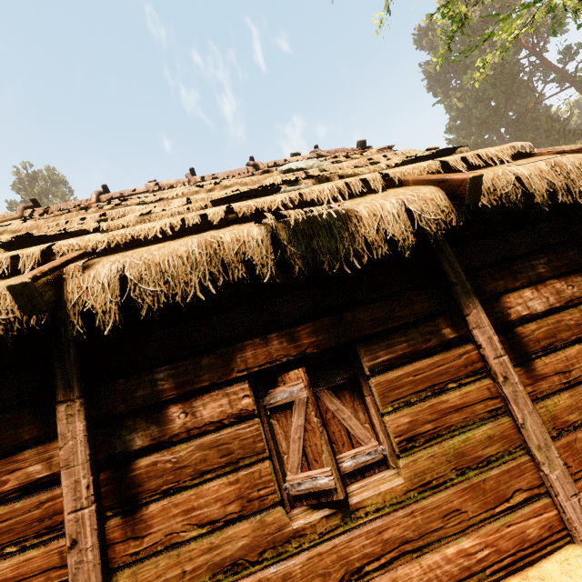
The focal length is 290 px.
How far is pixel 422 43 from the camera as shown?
71.8 metres

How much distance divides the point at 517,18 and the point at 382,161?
5.71 m

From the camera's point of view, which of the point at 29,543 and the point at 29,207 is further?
the point at 29,207

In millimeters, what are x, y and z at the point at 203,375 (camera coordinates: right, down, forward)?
(-829, 795, 2750)

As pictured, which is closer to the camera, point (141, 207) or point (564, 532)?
point (564, 532)

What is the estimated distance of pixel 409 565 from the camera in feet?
8.00

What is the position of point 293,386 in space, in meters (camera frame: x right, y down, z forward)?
(0.02, 0.90, 2.75)

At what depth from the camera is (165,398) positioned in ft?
8.73

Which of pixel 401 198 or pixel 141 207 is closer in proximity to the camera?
pixel 401 198

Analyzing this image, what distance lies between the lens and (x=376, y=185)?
3672 millimetres

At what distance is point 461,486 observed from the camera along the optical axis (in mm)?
2652

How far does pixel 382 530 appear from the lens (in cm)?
249

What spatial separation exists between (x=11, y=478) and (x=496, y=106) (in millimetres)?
76773

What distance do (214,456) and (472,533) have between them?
237 cm

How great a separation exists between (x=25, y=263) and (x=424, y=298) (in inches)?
171

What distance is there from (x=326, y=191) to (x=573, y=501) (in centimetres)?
387

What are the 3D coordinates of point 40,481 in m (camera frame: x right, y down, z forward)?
(-2.08, 1.58, 2.41)

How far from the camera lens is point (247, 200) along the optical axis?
3641 mm

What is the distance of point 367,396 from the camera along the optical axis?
2.92 metres

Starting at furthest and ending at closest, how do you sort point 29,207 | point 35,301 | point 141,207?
point 29,207, point 141,207, point 35,301

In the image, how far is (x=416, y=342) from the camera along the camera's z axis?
3.04 metres

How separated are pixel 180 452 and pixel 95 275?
68.2 inches

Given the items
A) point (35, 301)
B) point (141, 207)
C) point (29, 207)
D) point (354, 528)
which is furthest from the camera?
point (29, 207)
